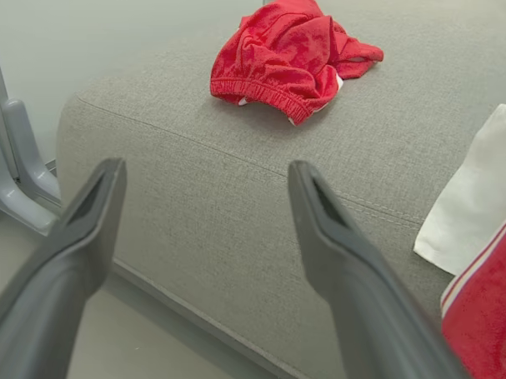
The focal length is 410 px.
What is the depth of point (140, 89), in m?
0.499
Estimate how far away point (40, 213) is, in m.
0.708
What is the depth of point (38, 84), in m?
0.770
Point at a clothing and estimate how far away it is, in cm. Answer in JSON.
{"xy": [288, 57], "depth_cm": 39.8}
